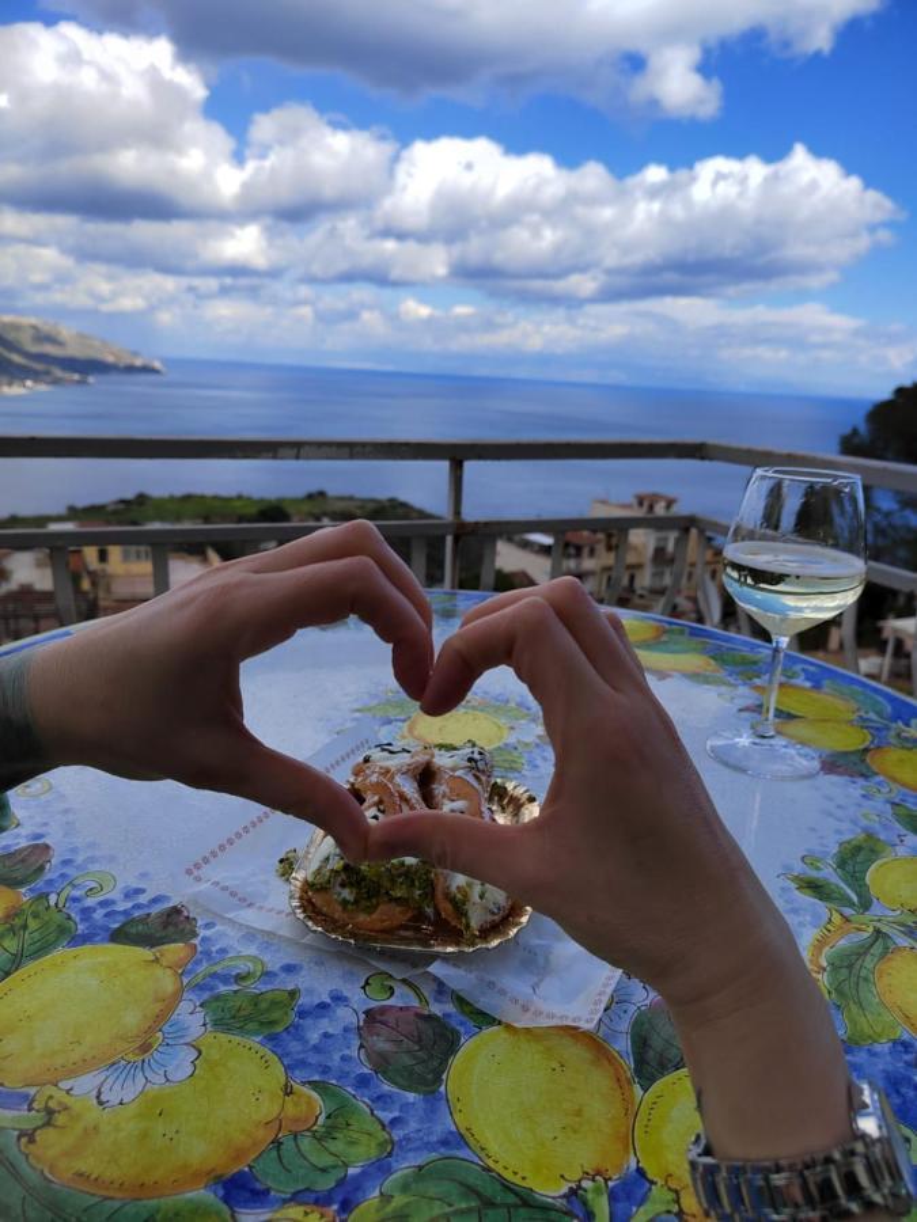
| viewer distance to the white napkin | 43.8 centimetres |
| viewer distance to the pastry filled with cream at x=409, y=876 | 47.0 centimetres |
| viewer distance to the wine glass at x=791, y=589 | 68.7 centimetres |
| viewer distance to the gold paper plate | 46.2 centimetres |
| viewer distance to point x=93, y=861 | 51.8 centimetres |
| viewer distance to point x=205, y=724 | 36.4 centimetres |
